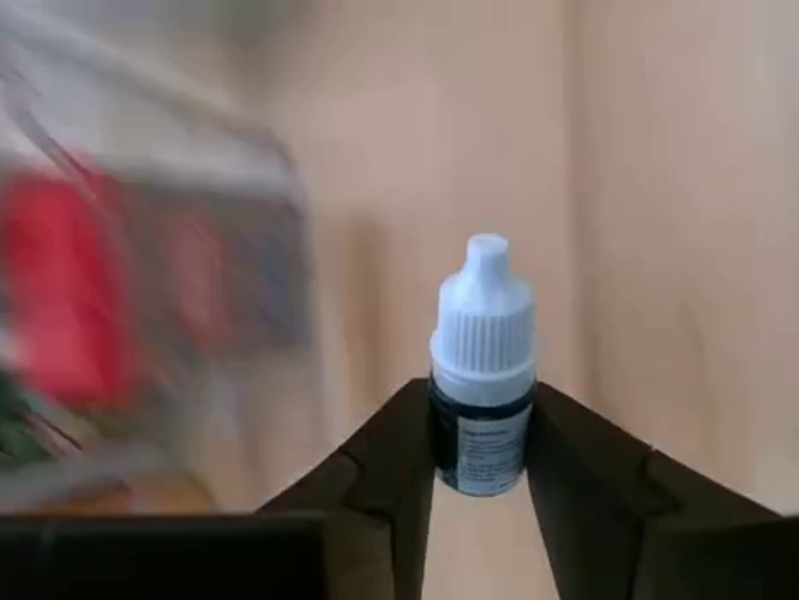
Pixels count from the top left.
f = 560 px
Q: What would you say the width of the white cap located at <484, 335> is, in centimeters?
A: 1.5 centimeters
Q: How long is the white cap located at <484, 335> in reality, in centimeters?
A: 2.7 centimeters
